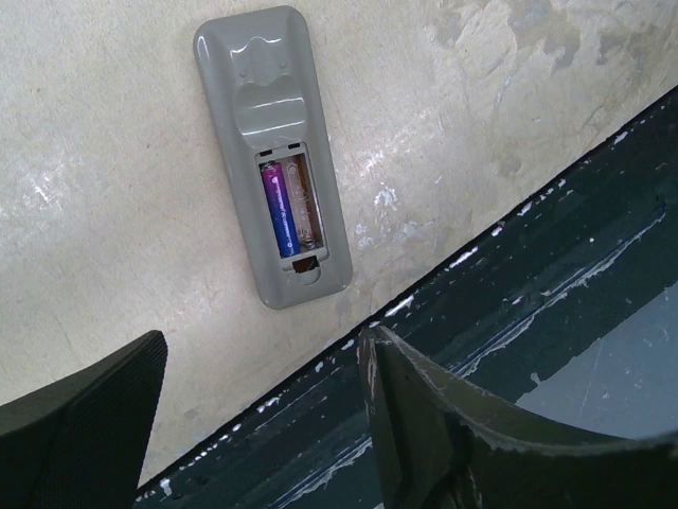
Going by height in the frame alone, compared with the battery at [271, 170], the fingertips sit lower.
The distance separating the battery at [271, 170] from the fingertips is 0.082 m.
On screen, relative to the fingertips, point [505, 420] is lower.
